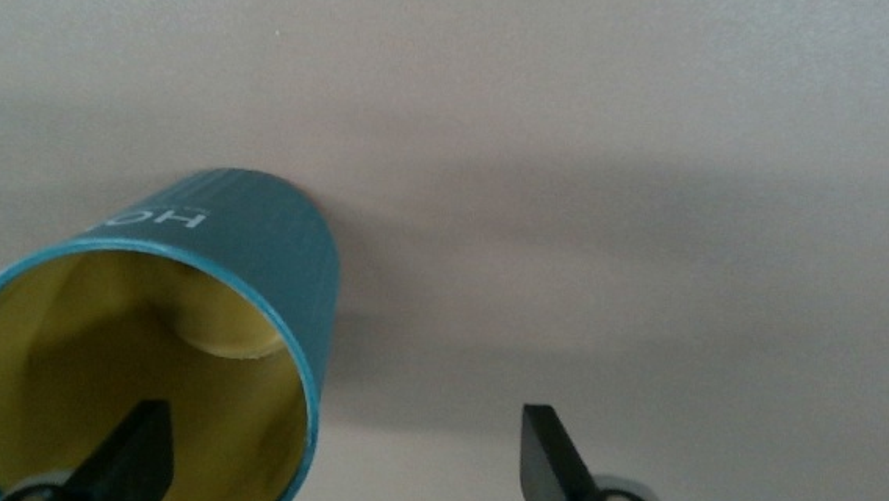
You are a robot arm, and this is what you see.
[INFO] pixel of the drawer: no drawer in view
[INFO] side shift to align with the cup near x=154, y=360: 7 cm left
